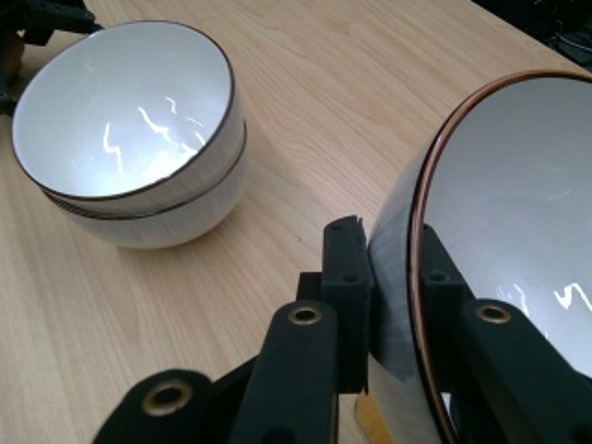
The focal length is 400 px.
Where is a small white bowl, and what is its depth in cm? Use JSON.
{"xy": [126, 128], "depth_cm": 20.6}
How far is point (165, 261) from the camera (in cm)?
25.5
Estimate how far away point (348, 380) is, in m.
0.08
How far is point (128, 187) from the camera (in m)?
0.19
